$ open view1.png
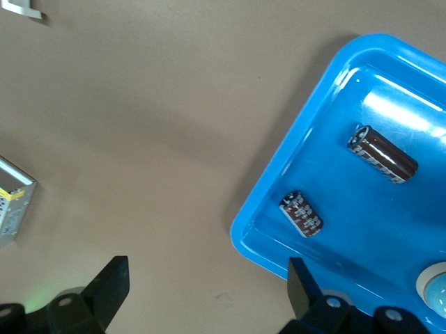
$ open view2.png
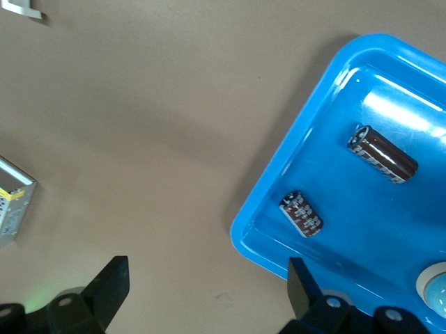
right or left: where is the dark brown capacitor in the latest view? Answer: right
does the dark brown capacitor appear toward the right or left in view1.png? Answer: right
